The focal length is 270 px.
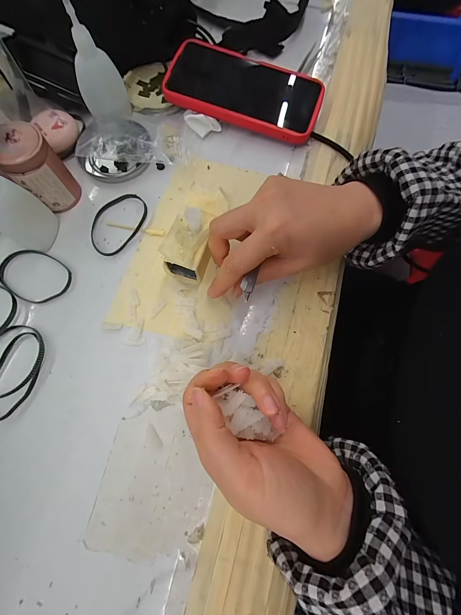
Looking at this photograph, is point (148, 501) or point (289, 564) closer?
point (289, 564)

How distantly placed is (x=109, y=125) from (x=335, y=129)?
24.8cm

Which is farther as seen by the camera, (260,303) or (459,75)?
(459,75)

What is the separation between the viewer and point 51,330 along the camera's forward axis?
0.796ft

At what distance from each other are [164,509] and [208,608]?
0.07 m

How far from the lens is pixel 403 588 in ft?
0.53

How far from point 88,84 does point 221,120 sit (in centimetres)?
13.6

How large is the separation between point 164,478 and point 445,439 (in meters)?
0.25

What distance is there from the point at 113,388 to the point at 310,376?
0.17 m

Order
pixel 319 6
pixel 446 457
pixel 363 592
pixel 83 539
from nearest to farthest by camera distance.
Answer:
pixel 363 592, pixel 83 539, pixel 446 457, pixel 319 6

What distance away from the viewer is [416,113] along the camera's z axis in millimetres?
546

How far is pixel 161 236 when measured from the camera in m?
0.27

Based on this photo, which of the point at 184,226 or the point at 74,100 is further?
the point at 74,100

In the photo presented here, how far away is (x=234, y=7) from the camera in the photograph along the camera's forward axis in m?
0.39

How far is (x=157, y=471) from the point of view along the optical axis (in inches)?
8.41

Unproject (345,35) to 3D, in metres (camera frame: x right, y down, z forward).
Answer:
(0.150, -0.355, 0.357)

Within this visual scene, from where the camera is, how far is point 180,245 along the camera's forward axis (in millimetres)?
233

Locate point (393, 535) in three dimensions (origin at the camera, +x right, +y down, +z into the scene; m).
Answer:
(0.088, 0.123, 0.148)

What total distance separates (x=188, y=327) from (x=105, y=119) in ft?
0.81

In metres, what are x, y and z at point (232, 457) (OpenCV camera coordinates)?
(0.001, 0.081, 0.148)

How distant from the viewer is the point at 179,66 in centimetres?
32.5

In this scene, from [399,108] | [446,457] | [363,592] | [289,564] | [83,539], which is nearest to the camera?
[363,592]

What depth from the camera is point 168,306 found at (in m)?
0.25
